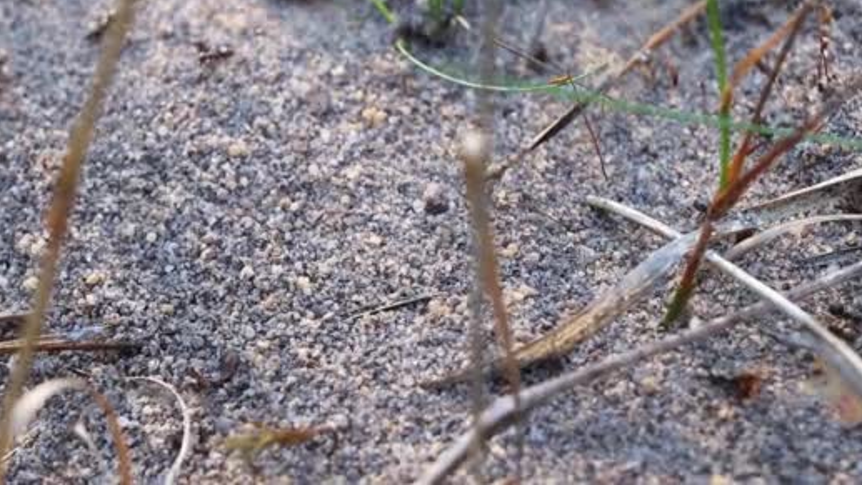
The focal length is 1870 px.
Q1. How wide does the thin brown root at (489, 254) measure, in metres? Just the number.
A1. 0.003

Q2. I'd like the distance from the camera to the curved dry stem at (807, 224). Answer in metres. Just the number.
A2. 0.337

Q3. What's the depth of the green grass blade at (477, 84) in this frame, in metres? Just the number.
A3. 0.380

